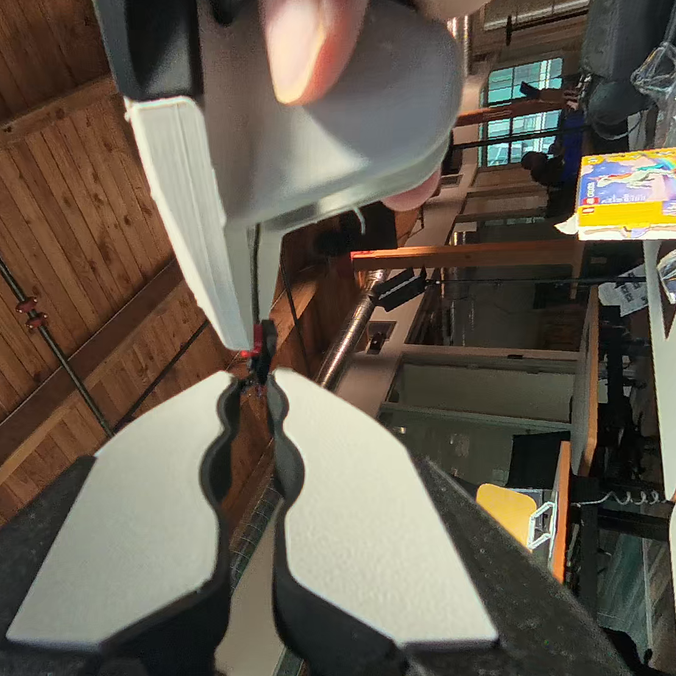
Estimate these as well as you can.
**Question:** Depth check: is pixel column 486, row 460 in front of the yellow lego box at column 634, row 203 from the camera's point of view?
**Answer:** no

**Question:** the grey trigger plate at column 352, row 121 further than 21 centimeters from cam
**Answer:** no

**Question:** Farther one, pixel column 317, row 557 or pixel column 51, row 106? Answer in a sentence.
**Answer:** Pixel column 51, row 106 is more distant.

